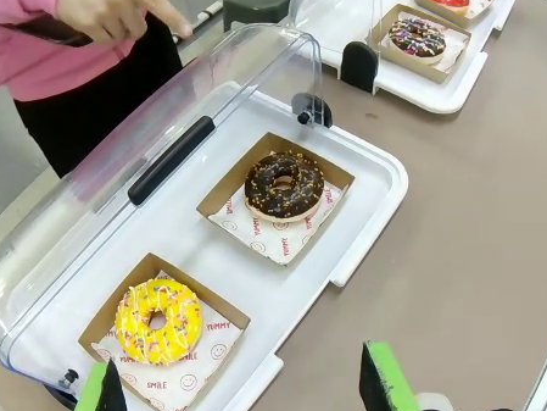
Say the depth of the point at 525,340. It's roughly 43.1 cm from the lens.
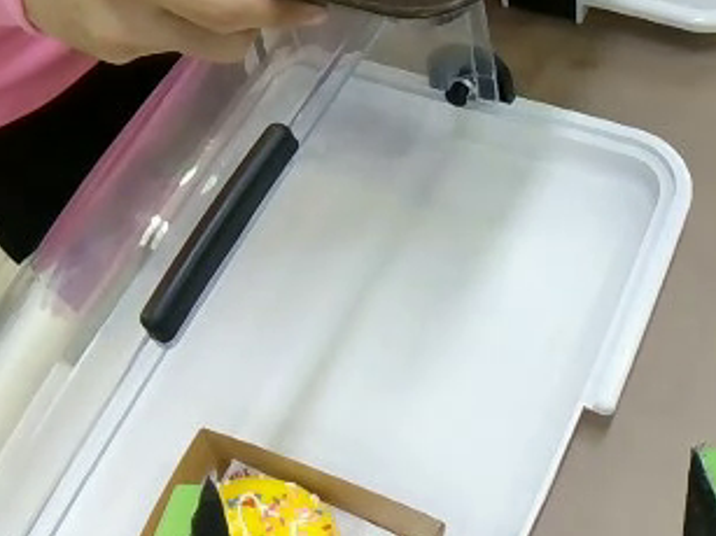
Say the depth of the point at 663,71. It's roughly 54.7 cm from the lens.
